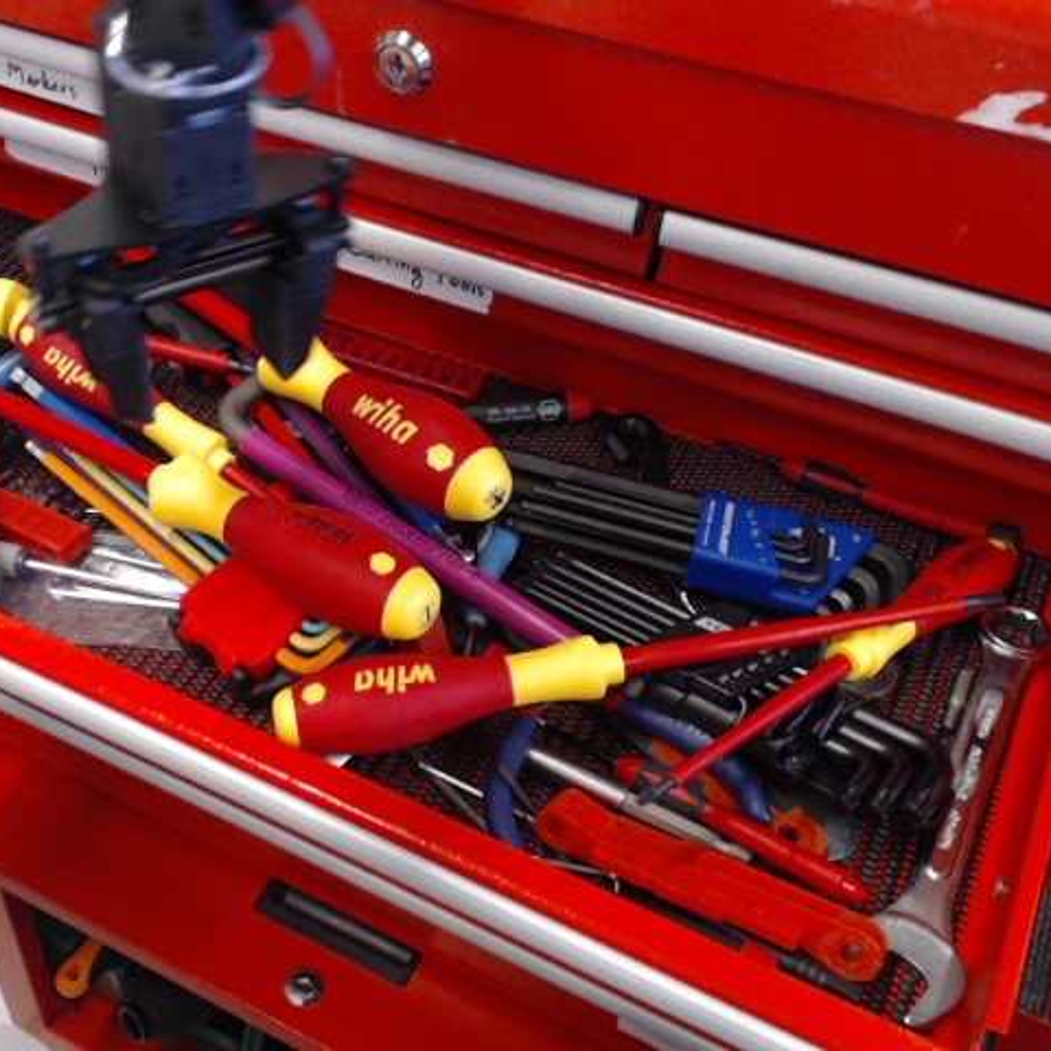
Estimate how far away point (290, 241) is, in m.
0.394
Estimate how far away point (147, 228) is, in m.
0.364
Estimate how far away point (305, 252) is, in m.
0.390
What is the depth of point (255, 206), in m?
0.374
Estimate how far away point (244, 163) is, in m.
0.359
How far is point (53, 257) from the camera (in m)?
0.355
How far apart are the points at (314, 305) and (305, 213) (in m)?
0.029
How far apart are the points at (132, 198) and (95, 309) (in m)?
0.034
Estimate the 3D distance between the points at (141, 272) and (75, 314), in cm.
2.2
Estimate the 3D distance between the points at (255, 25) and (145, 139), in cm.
4.3
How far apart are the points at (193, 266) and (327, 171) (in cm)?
4.8
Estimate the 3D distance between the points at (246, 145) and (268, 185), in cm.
2.6
